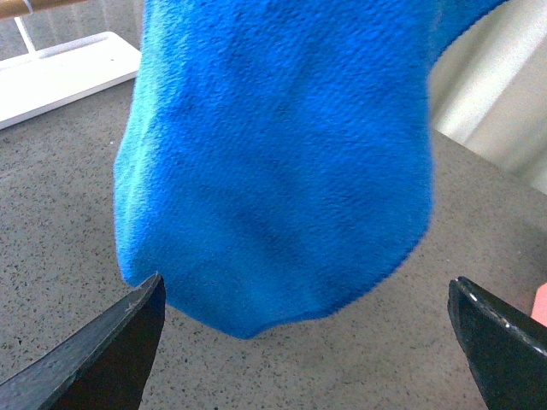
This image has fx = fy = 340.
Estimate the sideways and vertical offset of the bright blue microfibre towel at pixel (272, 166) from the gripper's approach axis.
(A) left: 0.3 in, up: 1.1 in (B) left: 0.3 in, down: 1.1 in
(A) left: 0.3 in, up: 1.1 in
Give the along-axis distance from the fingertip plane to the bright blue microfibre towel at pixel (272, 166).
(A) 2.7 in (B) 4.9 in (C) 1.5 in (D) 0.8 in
(D) 0.8 in
